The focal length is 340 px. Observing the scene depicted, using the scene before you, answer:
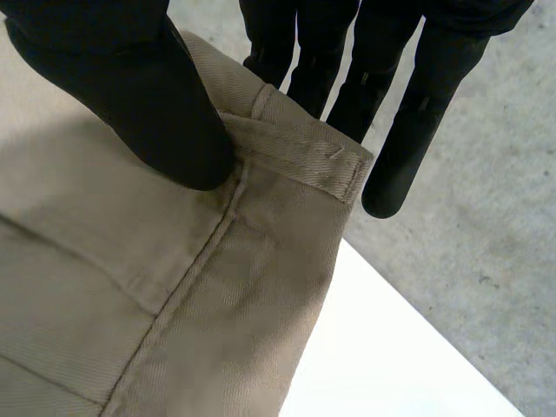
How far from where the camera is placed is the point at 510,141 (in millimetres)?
462

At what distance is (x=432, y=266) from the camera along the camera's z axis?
524 mm

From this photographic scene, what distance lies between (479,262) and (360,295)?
0.18m

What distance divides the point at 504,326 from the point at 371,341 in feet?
0.67

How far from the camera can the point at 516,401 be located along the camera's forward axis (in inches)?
19.48

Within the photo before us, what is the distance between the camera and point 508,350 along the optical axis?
0.49 m

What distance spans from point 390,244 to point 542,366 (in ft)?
0.85

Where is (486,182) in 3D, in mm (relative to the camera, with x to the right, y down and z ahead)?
(298, -32, 480)

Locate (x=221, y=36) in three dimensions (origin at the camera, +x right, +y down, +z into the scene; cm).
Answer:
(-10.0, -31.6, 63.4)

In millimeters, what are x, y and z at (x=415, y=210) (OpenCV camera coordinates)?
(216, 8, 525)

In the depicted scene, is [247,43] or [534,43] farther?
[247,43]

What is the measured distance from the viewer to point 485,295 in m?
0.50

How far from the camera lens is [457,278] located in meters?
0.51

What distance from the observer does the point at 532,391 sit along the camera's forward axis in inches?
19.05

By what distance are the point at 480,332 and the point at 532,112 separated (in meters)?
0.32

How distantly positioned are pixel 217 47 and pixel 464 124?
1.468 ft

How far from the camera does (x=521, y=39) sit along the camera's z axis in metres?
0.45

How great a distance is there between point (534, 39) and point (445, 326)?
0.42m

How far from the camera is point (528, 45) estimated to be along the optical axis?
442 mm
